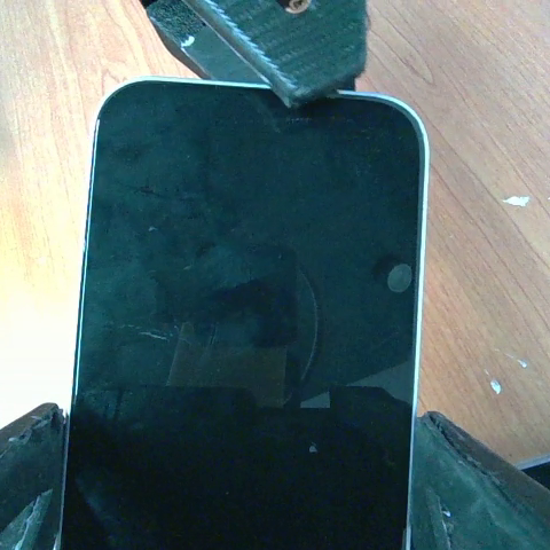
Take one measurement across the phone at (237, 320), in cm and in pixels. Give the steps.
True size ≈ 6.9 cm
Opposite edges: (80, 311), (419, 331)
Apparent size = √((419 − 80)² + (331 − 311)²) = 340 px
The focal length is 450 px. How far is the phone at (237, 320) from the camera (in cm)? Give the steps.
Depth = focal length × true size ÷ apparent size = 450 × 6.9 ÷ 340 = 9.1 cm
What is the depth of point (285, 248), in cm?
9.2
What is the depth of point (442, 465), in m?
0.080
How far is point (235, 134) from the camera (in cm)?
9.3
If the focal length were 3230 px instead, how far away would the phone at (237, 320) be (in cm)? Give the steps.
Depth = focal length × true size ÷ apparent size = 3230 × 6.9 ÷ 340 = 65.5 cm
